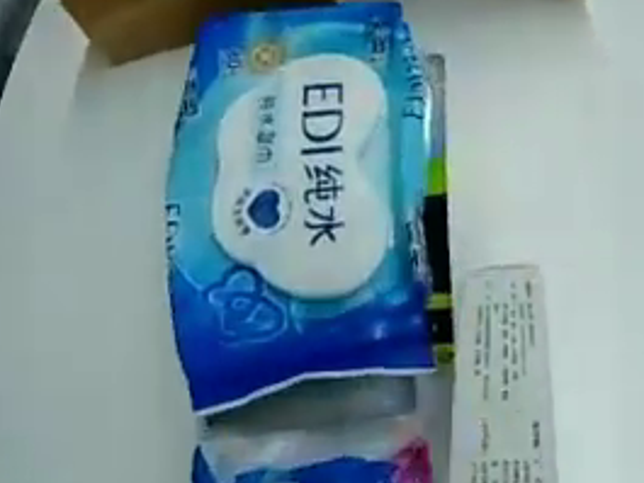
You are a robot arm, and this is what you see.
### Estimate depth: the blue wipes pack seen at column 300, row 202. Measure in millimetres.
205 mm.

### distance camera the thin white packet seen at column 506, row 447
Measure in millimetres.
About 112 mm from the camera.

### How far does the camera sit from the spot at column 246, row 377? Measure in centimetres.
It's about 18.7 cm away.

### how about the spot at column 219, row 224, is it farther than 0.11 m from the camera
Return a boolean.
True

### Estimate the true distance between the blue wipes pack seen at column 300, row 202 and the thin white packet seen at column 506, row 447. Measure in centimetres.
roughly 12.5 cm

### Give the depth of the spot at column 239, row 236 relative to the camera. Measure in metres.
Somewhere near 0.205 m.

